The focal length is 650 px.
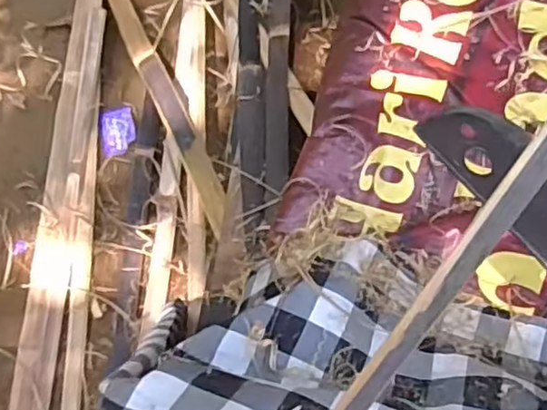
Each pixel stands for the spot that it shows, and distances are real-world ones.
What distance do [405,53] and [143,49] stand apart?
58.4 cm

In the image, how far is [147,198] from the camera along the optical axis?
3.641 feet

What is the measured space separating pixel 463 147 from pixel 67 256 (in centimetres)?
86.4

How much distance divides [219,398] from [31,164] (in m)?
0.88

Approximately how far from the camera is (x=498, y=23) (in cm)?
62.6

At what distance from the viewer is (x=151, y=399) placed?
0.41 meters

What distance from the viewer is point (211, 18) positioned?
3.728 ft

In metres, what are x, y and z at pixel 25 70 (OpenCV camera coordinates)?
(-0.422, -0.229, 1.238)

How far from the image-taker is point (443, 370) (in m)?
0.50

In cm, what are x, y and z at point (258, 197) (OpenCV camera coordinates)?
(-1.6, -0.8, 88.4)

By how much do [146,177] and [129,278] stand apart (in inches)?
6.63

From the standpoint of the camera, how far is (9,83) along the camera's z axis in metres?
1.24

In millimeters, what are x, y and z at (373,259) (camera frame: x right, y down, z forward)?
(85, 47, 534)

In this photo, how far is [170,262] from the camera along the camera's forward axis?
3.554 feet

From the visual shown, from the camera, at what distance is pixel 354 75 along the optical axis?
2.158 feet

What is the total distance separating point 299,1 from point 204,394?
2.869 ft

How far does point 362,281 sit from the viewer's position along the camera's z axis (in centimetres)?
52.2
